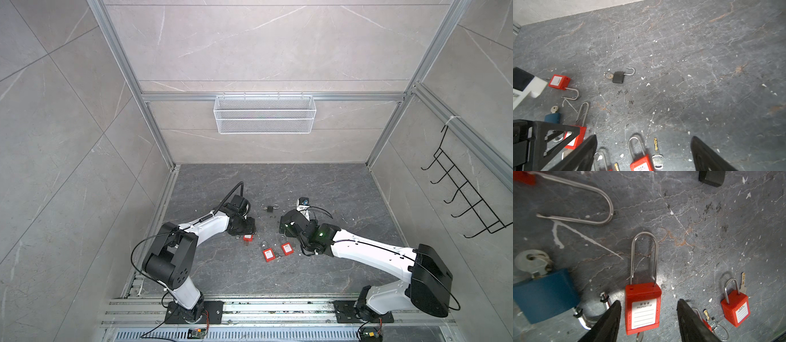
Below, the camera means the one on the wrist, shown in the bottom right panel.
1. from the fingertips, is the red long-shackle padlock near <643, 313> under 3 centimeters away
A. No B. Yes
B
